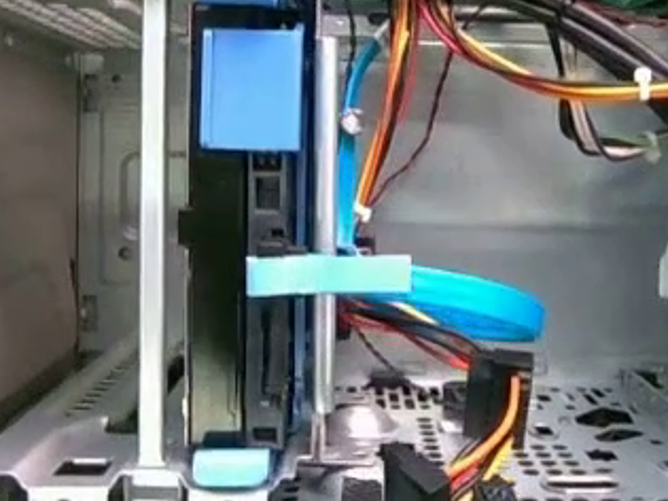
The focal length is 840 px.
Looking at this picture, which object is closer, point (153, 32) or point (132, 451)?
point (153, 32)

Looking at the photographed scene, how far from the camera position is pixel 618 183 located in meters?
0.341

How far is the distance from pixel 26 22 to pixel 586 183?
8.66 inches

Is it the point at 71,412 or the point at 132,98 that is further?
the point at 132,98

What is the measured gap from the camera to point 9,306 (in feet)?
0.855

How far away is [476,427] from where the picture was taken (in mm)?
197

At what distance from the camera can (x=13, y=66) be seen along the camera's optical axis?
26.2 cm

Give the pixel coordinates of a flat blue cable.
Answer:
[425, 289]

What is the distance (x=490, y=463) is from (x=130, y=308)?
7.83 inches

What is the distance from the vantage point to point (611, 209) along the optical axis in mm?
342

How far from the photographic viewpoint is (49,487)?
19.2cm

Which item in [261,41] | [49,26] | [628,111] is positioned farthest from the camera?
[628,111]

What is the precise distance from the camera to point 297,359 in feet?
0.654

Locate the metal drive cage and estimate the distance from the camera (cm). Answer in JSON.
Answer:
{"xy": [62, 429], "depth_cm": 22.4}

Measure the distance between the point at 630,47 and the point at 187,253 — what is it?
15.0 centimetres

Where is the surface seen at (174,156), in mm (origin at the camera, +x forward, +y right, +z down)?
(193, -36, -22)

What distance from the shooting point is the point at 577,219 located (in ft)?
1.123

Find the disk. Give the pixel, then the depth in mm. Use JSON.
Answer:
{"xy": [217, 342], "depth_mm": 192}

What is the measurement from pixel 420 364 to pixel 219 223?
0.559ft

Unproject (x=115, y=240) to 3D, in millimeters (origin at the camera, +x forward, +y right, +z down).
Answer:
(341, -87, -4)
